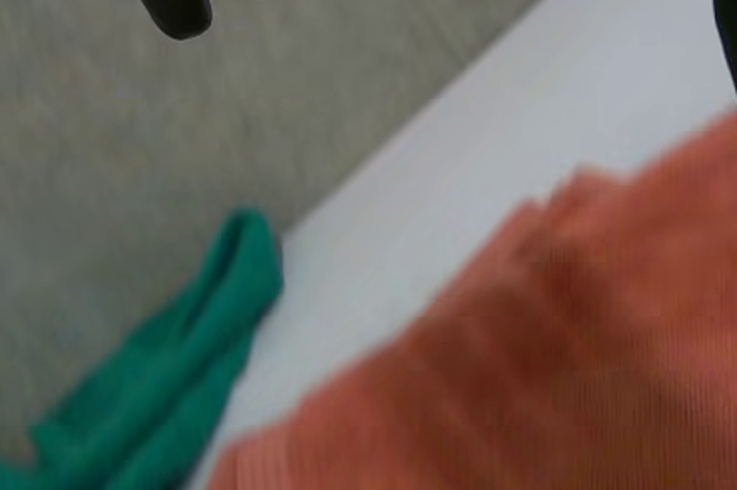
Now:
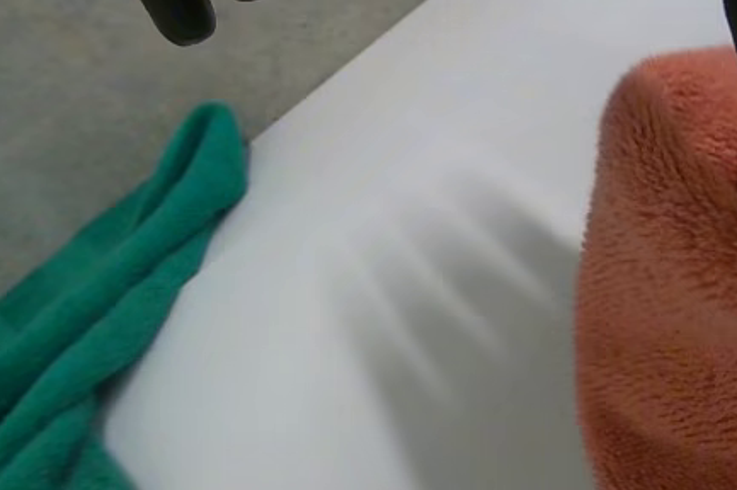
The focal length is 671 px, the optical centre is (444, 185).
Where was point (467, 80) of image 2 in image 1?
[478, 179]
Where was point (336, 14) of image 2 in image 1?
[352, 118]
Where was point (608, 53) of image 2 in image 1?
[603, 153]
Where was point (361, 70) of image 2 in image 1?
[379, 169]
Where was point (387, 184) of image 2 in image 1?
[415, 281]
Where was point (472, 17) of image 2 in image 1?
[478, 117]
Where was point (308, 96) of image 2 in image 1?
[331, 194]
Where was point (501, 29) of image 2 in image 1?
[505, 129]
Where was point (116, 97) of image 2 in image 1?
[157, 210]
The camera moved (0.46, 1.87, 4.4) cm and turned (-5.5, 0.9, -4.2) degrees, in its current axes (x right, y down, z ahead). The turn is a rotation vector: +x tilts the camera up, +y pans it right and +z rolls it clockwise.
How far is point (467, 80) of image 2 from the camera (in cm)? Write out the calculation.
In image 1: (478, 179)
Lens distortion: small
Corrected for the turn = (478, 179) rotated by (5.5, -0.9, 4.2) degrees = (470, 117)
Disparity in y = 117 − 80 = 37 px
Pixels from centre = 117 − 185 = -68 px
Depth = (focal length × move down − pixels from centre × move ahead) ÷ disparity = (671 × 1.87 − (-68) × 4.4) ÷ 37 = (1254.77 − (-299.2)) ÷ 37 = 1553.97 ÷ 37 = 42.0 cm
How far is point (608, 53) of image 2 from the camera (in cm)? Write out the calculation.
In image 1: (603, 153)
Lens distortion: small
Corrected for the turn = (603, 153) rotated by (5.5, -0.9, 4.2) degrees = (597, 100)
Disparity in y = 100 − 53 = 47 px
Pixels from centre = 100 − 185 = -85 px
Depth = (focal length × move down − pixels from centre × move ahead) ÷ disparity = (671 × 1.87 − (-85) × 4.4) ÷ 47 = (1254.77 − (-374)) ÷ 47 = 1628.77 ÷ 47 = 34.7 cm
